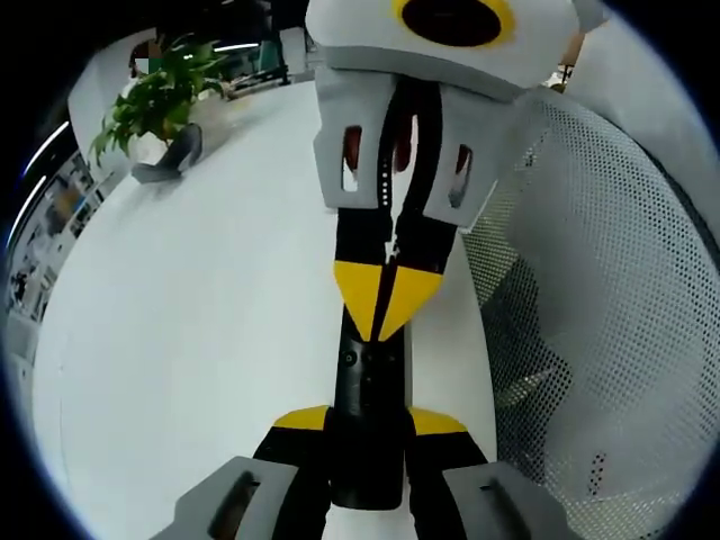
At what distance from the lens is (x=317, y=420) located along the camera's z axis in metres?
0.089

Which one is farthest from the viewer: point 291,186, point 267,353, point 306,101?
point 306,101

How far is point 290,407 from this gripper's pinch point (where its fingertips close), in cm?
5.1

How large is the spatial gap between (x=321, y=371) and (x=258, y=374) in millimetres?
43

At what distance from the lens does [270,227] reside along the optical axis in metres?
0.208

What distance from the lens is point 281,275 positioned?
0.581ft

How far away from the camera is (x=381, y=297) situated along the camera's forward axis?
106 mm

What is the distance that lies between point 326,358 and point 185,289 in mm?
154

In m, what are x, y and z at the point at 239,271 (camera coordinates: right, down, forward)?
(-0.114, -0.015, 0.180)

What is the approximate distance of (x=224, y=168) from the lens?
29.6 cm

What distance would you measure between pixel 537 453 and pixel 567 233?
0.183m

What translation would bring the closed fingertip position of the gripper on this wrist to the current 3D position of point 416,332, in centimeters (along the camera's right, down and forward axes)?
(3.1, -2.3, 2.7)

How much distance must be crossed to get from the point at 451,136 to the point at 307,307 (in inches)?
5.34

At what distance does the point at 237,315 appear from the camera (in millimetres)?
158

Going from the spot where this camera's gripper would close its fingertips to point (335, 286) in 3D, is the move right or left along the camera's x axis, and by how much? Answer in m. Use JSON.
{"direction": "left", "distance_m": 0.024}

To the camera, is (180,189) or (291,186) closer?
(291,186)

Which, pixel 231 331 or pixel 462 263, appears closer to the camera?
pixel 231 331

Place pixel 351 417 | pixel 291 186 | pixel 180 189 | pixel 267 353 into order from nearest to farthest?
pixel 351 417
pixel 267 353
pixel 291 186
pixel 180 189

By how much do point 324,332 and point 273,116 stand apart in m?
0.603

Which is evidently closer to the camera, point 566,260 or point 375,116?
point 375,116

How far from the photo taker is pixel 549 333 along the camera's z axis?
0.535ft

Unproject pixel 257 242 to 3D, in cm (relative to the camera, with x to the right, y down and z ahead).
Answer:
(-10.6, -4.4, 19.7)

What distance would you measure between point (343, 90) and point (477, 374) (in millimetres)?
164

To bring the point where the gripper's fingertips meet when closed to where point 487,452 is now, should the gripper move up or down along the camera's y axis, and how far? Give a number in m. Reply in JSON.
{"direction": "down", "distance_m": 0.047}

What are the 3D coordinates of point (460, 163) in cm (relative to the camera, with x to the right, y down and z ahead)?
(3.4, -4.9, 7.9)

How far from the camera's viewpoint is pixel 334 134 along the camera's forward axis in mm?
74

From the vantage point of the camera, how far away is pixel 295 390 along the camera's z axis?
5.13 inches
